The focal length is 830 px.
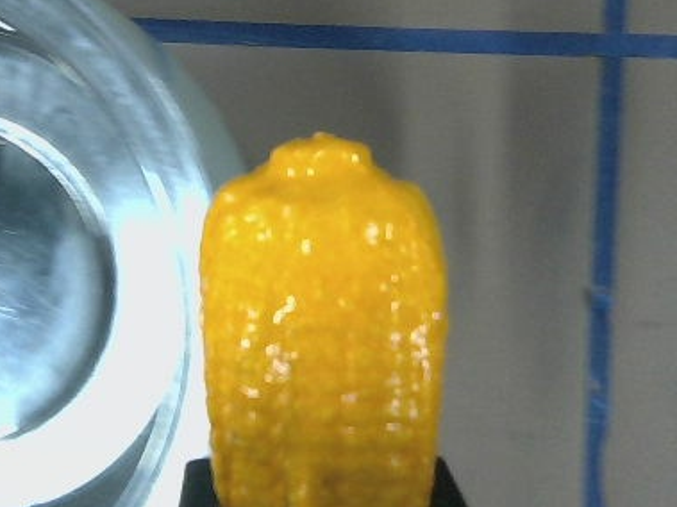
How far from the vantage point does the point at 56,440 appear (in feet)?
1.04

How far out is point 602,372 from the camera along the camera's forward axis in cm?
37.3

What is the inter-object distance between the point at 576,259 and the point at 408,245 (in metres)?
0.25

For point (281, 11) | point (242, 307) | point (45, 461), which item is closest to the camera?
point (242, 307)

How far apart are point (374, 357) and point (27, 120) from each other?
0.718 feet

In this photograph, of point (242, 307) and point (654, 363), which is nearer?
point (242, 307)

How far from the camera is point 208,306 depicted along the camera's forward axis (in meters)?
0.14

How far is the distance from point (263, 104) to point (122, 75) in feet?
0.44

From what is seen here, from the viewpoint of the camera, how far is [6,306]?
1.050 feet

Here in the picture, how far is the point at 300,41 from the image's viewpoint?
351 mm

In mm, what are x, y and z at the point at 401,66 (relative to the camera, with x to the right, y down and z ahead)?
(27, -80, 355)

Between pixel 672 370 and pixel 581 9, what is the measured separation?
0.16 metres

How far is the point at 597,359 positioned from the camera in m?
0.37

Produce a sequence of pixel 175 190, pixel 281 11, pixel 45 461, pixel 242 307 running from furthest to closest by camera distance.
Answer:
1. pixel 281 11
2. pixel 45 461
3. pixel 175 190
4. pixel 242 307

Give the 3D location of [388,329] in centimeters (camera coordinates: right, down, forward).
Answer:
(0.8, 1.2, 13.5)

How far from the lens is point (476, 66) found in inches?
14.05

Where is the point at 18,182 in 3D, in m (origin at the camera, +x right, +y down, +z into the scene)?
(-0.126, -0.028, 0.315)

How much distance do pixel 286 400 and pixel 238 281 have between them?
0.82 inches

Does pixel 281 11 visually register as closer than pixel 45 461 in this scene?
No

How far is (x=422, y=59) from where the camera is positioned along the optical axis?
0.35 meters

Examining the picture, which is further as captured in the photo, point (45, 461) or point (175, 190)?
point (45, 461)

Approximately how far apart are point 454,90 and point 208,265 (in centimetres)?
23.9

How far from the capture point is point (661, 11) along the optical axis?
1.178 feet
